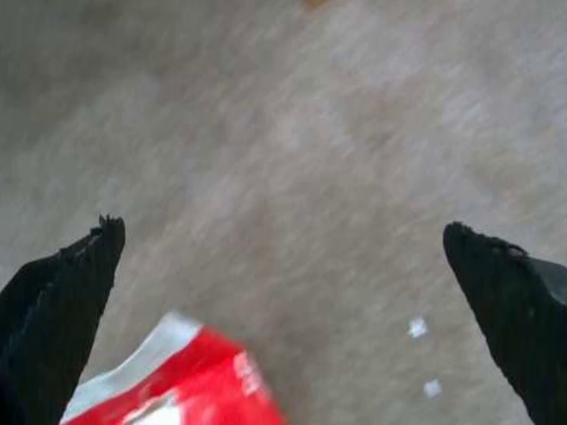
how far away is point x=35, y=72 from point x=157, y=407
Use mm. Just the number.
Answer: 316
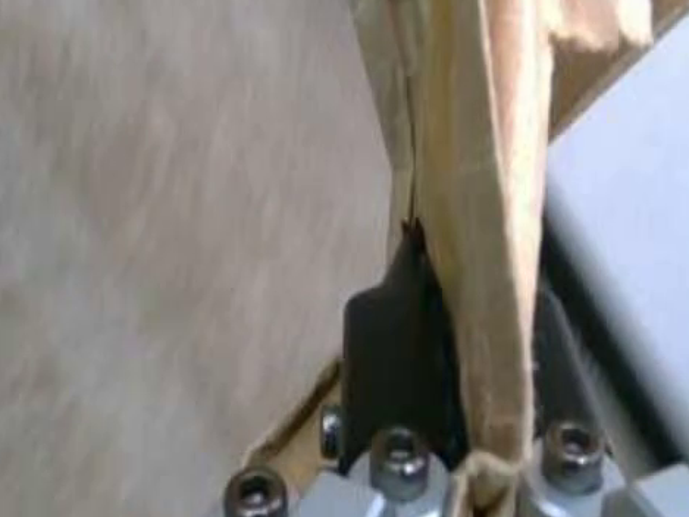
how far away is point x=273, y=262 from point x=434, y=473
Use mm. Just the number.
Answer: 348
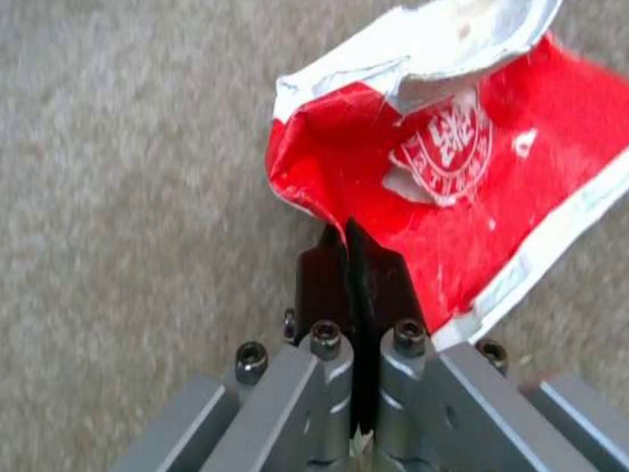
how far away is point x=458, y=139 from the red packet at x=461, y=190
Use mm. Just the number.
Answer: 13
